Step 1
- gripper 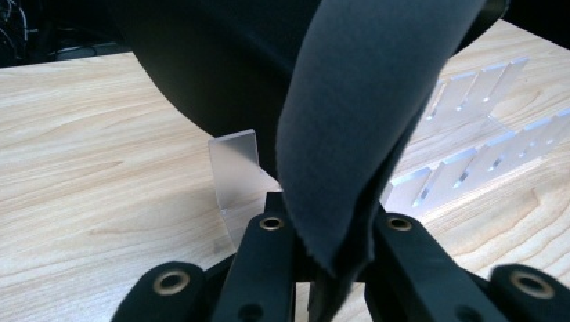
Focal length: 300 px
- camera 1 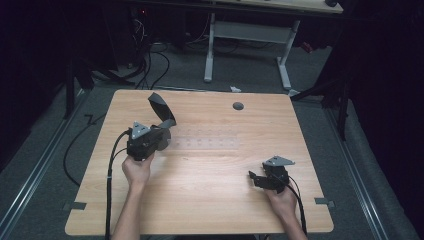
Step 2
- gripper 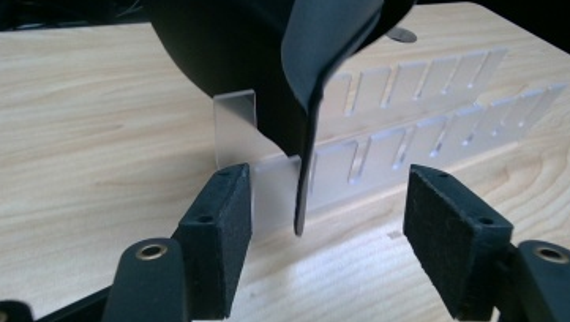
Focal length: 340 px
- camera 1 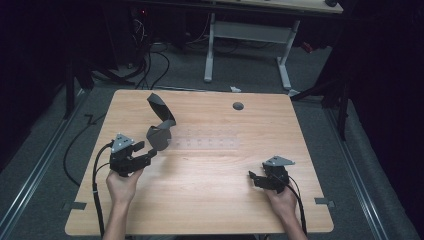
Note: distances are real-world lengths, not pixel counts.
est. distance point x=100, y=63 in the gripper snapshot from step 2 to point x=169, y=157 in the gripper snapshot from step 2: 14.7 cm
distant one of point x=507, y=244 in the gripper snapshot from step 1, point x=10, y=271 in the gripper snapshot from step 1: point x=507, y=244 in the gripper snapshot from step 1
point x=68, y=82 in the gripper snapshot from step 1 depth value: 29.7 cm
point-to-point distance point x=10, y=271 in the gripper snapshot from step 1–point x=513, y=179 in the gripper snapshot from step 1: 36.8 cm
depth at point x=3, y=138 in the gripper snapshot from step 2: 25.8 cm
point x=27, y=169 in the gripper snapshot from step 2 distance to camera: 24.1 cm
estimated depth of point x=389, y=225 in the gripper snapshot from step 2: 24.3 cm
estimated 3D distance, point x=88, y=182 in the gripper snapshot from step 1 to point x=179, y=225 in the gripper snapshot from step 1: 8.0 cm
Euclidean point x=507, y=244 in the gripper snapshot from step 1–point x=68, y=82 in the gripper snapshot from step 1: 40.8 cm
